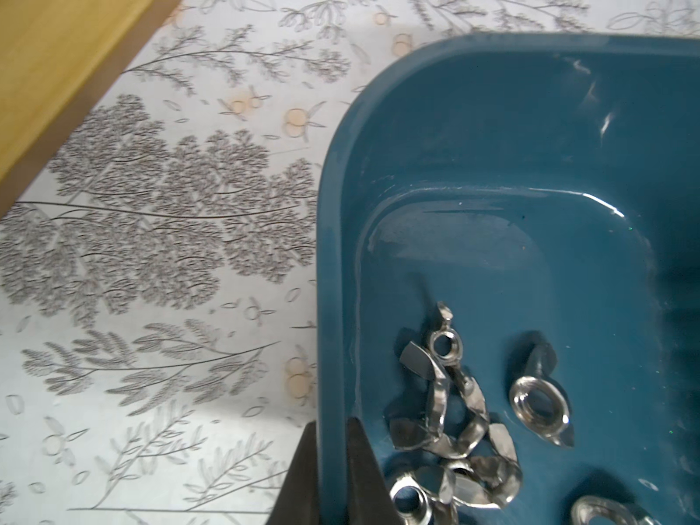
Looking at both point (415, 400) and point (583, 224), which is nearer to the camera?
point (415, 400)

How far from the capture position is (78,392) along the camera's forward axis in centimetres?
11.7

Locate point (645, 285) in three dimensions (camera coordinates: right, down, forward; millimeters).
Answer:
(132, 9, 145)

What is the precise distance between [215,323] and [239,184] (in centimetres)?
6.1

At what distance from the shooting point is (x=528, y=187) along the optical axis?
0.478ft

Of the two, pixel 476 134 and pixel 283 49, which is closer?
pixel 476 134

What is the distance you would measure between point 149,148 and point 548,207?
0.626 feet

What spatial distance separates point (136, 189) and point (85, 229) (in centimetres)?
2.9

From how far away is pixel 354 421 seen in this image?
0.299 ft

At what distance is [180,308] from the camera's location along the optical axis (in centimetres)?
12.6

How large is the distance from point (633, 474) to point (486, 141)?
14.1 cm

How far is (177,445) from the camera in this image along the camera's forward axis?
11.8cm

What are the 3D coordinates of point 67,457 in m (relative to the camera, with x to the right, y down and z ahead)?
(-0.119, 0.077, 0.113)

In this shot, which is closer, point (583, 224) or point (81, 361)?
point (81, 361)

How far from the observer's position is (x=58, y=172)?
12.8cm

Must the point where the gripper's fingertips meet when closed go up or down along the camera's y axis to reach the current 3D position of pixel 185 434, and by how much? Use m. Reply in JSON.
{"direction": "down", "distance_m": 0.018}

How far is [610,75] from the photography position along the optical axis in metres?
0.103

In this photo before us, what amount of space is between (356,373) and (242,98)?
0.133m

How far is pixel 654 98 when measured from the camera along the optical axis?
11.0 cm

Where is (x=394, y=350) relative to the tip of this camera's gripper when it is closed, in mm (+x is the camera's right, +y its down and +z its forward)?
(27, -16, 33)

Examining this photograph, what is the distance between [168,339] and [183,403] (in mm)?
26

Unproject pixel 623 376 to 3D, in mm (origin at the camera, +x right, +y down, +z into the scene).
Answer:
(117, 46, 137)

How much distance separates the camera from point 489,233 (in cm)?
14.1

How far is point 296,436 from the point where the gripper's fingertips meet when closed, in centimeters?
3.7

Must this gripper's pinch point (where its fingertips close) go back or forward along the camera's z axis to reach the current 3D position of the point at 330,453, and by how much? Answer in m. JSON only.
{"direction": "back", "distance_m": 0.029}
